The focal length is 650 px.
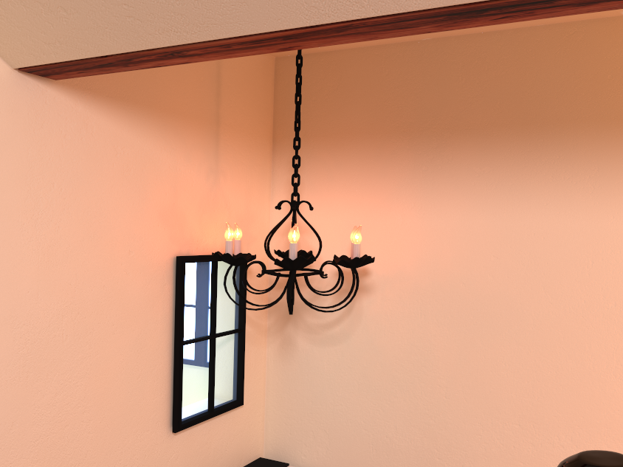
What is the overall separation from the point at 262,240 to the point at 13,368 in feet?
4.29

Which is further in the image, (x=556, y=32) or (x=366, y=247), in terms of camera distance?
(x=366, y=247)

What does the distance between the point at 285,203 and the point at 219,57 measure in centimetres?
135

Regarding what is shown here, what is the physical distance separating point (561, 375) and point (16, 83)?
201cm

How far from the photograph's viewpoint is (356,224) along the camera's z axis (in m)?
2.71

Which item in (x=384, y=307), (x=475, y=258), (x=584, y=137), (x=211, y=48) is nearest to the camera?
(x=211, y=48)

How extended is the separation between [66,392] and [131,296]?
370 millimetres

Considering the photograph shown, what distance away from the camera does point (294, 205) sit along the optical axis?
2.28 metres

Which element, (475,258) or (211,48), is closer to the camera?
(211,48)

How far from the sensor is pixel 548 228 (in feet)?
7.79

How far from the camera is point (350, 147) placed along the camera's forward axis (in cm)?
273

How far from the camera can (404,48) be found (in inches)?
104

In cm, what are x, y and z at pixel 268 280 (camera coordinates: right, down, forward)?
(-19, 21, 289)

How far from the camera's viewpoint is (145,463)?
222 centimetres

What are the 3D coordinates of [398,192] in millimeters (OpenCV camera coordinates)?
(348, -161, 2628)

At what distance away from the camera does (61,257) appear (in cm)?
185

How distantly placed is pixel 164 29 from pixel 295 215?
101 centimetres

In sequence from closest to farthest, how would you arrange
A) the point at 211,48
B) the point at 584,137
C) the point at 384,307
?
the point at 211,48 < the point at 584,137 < the point at 384,307

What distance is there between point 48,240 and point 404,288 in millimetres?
1386

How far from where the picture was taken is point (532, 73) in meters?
2.42

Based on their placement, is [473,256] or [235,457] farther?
[235,457]

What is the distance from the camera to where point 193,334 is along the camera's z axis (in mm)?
2414

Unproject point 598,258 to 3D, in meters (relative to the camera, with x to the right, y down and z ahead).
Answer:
(0.99, 0.09, 2.30)
